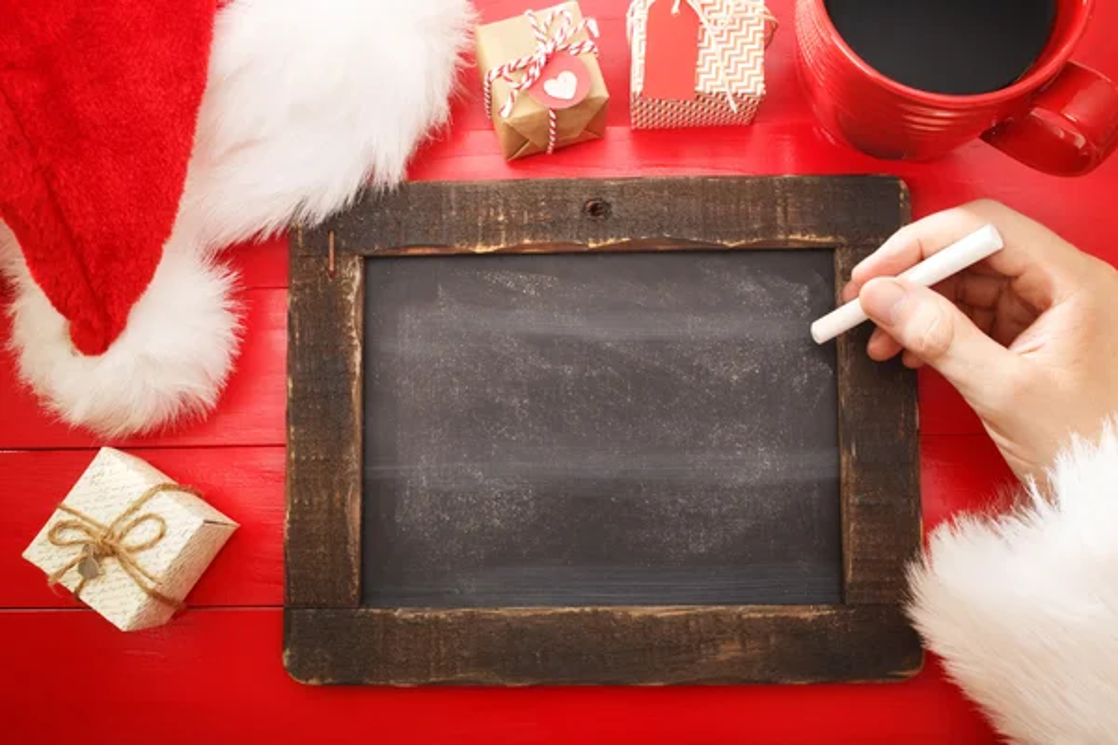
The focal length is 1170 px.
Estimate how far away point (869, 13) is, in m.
0.421
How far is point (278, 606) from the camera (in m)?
0.472
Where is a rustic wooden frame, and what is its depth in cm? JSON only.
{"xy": [593, 630], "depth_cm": 45.4}
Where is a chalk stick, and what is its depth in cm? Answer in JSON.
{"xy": [915, 276], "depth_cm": 43.1}
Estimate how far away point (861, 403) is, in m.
0.454
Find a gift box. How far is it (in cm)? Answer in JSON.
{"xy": [129, 541], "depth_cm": 44.5}
